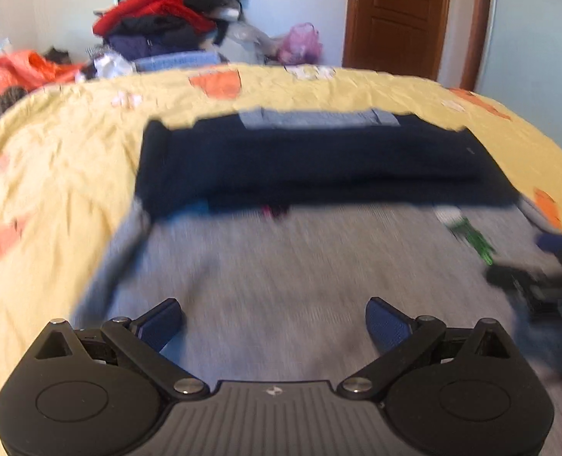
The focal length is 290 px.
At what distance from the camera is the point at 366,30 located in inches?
69.12

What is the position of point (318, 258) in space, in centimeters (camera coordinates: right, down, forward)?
(2.3, 1.8, 17.4)

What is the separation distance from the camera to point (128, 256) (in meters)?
0.162

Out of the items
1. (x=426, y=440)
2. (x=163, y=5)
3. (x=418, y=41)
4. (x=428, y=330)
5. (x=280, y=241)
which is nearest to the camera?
(x=426, y=440)

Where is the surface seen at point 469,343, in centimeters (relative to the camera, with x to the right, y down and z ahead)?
(5.9, 3.5, 7.0)

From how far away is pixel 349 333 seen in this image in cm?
13.8

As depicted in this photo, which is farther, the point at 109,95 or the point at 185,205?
the point at 109,95

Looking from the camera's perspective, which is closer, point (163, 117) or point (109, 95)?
point (163, 117)

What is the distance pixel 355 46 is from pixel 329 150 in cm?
216.0

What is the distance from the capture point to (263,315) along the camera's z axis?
14.4 cm

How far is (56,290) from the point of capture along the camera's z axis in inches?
5.66

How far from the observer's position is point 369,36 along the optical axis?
1.793 meters

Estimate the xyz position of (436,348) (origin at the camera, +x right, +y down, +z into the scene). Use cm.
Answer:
(5.2, 4.0, 8.0)

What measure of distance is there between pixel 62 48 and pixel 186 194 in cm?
270.4

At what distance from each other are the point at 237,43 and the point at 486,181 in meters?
1.631

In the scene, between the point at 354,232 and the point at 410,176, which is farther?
the point at 410,176

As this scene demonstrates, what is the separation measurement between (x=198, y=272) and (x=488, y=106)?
72.8cm

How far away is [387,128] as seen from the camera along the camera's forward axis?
287 millimetres

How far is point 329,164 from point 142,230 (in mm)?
151

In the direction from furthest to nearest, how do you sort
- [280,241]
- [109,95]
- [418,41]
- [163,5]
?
[418,41] → [163,5] → [109,95] → [280,241]

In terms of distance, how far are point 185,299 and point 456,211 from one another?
222mm

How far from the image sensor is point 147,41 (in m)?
1.109

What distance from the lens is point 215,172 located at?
207 mm
